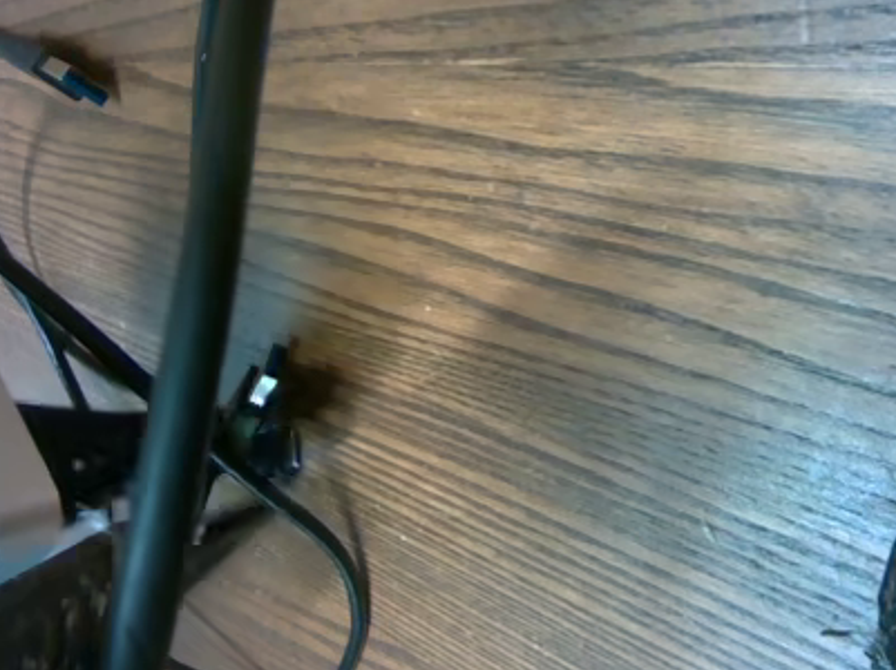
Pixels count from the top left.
- the blue-tipped plug @ (61, 74) relative to gripper (m): 0.118 to the left; 0.048 up; 0.113 forward
- fingertips to the small plug @ (262, 398) along approach axis (m): 0.081
- left/right shift for the small plug @ (262, 398) (m): 0.068 to the left
